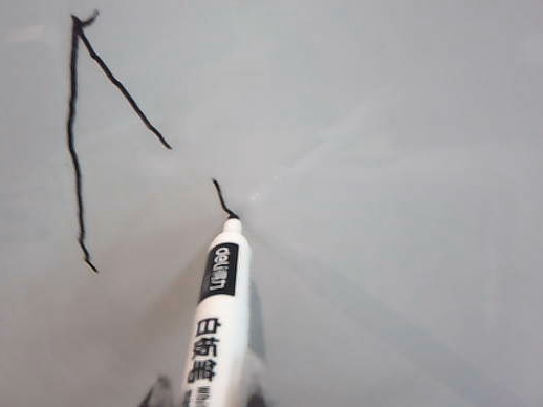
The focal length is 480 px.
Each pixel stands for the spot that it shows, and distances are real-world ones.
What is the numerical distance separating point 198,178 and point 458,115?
9.3cm

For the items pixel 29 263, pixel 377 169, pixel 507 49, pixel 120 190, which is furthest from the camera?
pixel 29 263

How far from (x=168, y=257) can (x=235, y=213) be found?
0.044 m

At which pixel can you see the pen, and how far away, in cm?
[215,352], 11.4 cm

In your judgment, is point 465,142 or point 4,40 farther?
point 4,40

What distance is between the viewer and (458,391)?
18.9 centimetres

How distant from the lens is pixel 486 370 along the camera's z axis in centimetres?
17.9

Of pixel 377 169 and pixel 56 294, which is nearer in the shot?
pixel 377 169

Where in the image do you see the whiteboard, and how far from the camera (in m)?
[414, 108], 0.144 m

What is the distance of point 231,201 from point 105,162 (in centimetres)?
5.6

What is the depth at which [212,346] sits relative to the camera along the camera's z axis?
0.380 feet

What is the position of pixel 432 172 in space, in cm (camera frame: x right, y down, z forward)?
(5.0, -1.0, 15.1)

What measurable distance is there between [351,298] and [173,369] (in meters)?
0.114

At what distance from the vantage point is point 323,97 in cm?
15.1

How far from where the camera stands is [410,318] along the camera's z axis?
0.180m

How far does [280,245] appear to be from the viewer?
184 millimetres

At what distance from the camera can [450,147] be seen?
0.146m

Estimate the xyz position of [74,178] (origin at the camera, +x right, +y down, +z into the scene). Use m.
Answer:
(-0.085, -0.011, 0.202)

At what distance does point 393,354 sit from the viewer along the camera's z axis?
19.1cm
